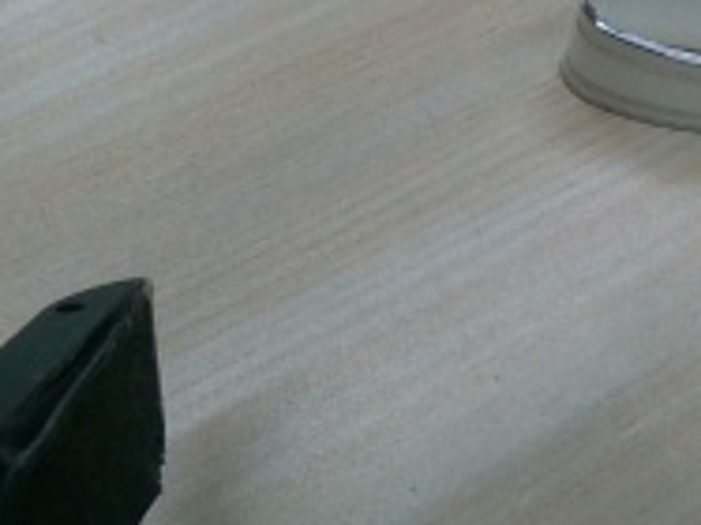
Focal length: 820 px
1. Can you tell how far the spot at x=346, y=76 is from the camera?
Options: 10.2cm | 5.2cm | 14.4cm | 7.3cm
14.4cm
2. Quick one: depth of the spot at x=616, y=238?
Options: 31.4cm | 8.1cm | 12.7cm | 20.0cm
12.7cm
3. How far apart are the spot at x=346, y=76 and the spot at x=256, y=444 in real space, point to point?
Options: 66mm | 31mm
66mm
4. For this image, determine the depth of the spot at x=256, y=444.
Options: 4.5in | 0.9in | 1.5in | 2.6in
4.5in
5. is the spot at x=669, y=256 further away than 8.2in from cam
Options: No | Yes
No
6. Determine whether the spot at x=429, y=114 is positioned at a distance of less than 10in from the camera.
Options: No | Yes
Yes
